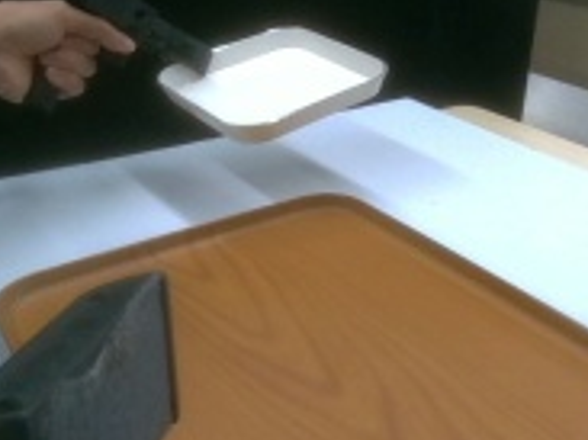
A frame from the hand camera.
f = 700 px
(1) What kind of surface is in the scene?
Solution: There is a pale, smooth tabletop with a dark area behind it.
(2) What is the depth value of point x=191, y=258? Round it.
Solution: 48 cm.
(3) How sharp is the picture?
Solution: Soft and slightly blurry
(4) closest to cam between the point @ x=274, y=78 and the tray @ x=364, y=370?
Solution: The tray.
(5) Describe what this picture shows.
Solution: A hand is using a black gripping tool to hold a shallow white tray above a pale table, with a large brown wood-grain tray in the foreground and a dark gripper finger at the lower left.
